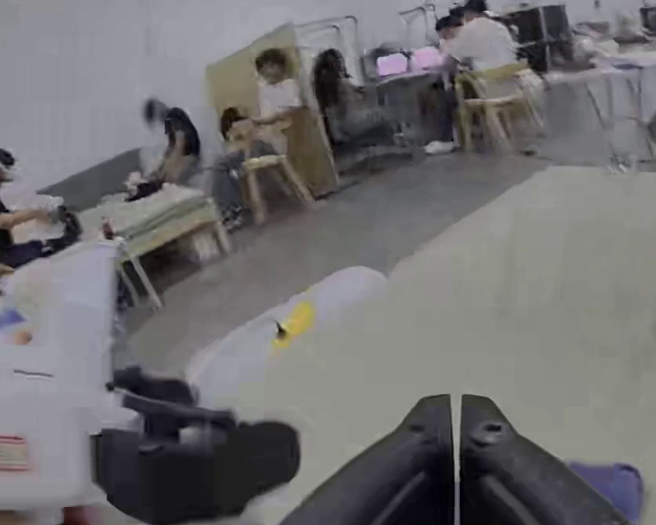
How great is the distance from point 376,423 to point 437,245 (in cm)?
50.6

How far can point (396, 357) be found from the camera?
70.0 centimetres

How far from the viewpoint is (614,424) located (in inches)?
16.36

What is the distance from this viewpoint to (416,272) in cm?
91.2

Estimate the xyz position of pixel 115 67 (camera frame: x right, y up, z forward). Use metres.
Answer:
(-2.144, 1.720, 3.770)

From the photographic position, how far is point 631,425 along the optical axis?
0.40m

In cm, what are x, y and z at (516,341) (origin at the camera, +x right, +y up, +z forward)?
(27.6, -12.4, 61.7)

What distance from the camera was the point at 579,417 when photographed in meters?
0.45

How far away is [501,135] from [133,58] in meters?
3.53

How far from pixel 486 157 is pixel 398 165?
0.81m

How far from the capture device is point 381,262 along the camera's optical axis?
2214 millimetres

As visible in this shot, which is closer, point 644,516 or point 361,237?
point 644,516

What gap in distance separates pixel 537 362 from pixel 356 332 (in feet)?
1.11

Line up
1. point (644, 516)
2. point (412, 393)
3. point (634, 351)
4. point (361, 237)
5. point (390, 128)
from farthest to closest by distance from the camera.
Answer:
point (390, 128) → point (361, 237) → point (412, 393) → point (634, 351) → point (644, 516)

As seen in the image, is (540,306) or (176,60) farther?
(176,60)

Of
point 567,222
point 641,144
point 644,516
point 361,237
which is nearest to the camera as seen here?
point 644,516

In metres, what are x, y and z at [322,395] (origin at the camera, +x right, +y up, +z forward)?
(-0.016, -0.206, 0.684)

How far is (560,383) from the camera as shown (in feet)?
1.67

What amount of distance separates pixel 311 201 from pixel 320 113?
2.277 feet

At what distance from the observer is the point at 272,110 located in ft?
10.85

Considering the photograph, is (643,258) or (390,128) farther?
(390,128)

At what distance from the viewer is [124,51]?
3.79 meters

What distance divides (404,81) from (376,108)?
0.59 m
